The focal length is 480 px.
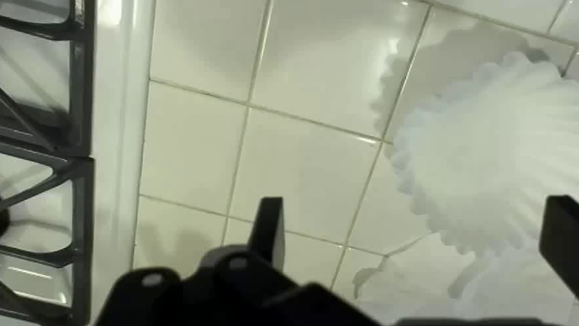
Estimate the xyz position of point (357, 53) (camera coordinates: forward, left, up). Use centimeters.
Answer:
(32.4, -4.6, 7.5)

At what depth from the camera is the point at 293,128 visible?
357mm

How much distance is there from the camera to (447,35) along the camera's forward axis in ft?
1.016

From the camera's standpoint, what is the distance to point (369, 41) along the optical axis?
0.319 metres

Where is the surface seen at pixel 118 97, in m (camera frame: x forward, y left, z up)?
(0.354, 0.121, 0.047)

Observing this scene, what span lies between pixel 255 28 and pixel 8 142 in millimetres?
209

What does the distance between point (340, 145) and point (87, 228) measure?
0.729 ft

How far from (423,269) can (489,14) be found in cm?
20.9

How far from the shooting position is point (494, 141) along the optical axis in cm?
32.3

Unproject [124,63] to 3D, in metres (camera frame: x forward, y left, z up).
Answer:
(0.341, 0.113, 0.069)

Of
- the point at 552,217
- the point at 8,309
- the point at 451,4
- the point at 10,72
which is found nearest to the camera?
the point at 552,217

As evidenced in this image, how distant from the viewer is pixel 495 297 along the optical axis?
1.316 feet

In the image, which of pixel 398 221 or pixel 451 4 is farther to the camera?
pixel 398 221

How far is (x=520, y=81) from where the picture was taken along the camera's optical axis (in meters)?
0.303

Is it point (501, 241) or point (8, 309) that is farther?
point (8, 309)

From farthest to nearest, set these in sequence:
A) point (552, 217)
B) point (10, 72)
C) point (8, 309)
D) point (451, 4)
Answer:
point (8, 309) → point (10, 72) → point (451, 4) → point (552, 217)

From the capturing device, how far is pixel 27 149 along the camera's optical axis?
37.7 cm

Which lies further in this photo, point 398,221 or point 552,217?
point 398,221

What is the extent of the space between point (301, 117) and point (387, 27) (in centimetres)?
8.8

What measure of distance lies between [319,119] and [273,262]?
0.758 feet

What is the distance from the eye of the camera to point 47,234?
0.437m

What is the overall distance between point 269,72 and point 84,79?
129 millimetres

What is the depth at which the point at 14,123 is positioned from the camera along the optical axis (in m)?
0.380
